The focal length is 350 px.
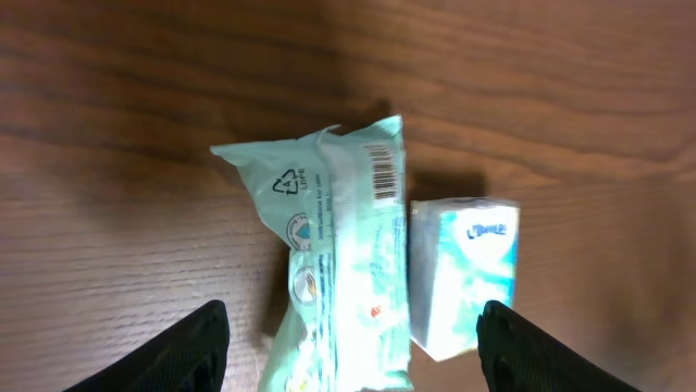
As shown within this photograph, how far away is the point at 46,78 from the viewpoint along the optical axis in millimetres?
116

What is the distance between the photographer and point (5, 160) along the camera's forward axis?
4.52 inches

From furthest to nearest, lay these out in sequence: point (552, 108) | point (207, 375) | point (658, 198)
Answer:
point (658, 198)
point (552, 108)
point (207, 375)

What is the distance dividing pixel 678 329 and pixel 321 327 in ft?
1.21

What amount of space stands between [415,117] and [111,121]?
12.9 centimetres

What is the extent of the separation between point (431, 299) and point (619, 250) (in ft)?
0.64

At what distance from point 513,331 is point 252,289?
11.1 centimetres

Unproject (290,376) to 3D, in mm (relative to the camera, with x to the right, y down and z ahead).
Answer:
(-21, 63, 123)

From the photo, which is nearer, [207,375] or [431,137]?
[207,375]

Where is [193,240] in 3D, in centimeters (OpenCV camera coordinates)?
(-6.3, 1.7, 14.1)

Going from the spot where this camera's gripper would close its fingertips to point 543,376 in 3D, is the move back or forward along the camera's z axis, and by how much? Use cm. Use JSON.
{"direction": "back", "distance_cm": 3.4}

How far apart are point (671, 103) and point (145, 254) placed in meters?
0.36

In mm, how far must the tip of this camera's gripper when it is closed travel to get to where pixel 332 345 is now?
40

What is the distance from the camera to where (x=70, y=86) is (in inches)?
4.68

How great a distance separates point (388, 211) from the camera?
141mm

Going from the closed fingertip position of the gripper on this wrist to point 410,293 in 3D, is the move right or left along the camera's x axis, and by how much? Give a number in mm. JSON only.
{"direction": "right", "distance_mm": 31}

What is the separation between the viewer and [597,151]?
238 mm

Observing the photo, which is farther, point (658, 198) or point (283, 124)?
point (658, 198)

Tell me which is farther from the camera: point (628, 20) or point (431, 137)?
point (628, 20)

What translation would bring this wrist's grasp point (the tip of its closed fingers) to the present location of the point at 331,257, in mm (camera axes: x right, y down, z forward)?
(-6, -12, 29)

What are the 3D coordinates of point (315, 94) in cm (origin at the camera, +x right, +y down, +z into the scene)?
(-1.5, -4.5, 15.4)

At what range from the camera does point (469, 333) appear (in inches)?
6.59

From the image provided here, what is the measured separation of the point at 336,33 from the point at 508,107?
4.26 inches

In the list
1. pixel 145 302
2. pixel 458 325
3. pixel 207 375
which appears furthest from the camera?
pixel 458 325

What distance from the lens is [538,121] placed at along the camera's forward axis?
0.692 feet

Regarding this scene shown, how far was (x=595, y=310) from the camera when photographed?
0.856 ft

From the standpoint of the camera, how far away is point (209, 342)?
0.287ft
